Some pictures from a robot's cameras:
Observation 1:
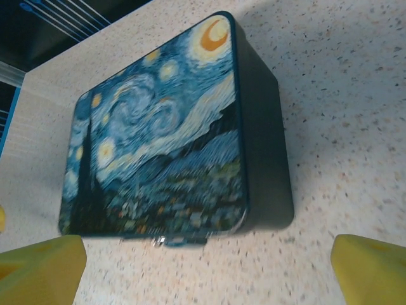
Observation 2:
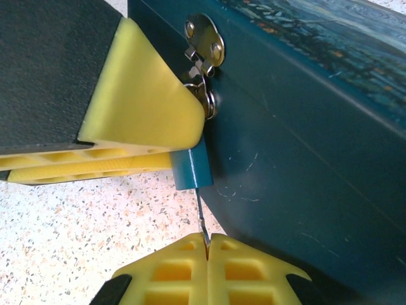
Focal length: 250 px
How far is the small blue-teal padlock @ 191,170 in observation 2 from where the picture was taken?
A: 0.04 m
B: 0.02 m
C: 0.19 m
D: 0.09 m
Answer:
D
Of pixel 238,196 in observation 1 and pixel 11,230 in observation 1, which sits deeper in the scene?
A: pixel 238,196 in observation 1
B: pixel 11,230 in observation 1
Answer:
B
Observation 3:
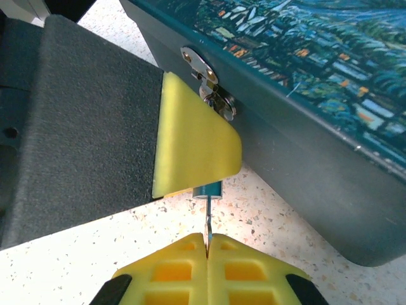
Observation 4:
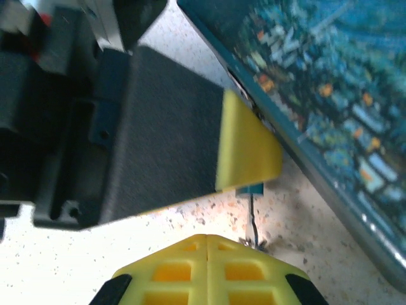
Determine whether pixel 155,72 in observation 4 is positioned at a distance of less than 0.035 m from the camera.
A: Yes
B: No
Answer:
B
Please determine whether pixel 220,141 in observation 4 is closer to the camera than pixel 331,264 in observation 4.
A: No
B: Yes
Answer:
B
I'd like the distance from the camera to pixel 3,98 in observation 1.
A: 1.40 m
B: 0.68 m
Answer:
B
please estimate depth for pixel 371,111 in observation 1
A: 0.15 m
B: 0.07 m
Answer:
A
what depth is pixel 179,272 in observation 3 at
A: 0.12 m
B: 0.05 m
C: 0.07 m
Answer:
C
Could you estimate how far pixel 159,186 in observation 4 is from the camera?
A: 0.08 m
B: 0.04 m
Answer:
A
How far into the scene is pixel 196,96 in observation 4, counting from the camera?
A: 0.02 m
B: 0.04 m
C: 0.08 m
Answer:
C
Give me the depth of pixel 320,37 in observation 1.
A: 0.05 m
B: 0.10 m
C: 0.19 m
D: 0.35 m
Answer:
C
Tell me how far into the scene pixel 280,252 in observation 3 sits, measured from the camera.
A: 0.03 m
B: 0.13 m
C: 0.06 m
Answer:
B
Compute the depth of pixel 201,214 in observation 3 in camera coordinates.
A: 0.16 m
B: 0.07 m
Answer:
A
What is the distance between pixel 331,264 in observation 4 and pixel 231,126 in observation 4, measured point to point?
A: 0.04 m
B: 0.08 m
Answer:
B
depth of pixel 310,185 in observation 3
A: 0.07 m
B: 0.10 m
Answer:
B
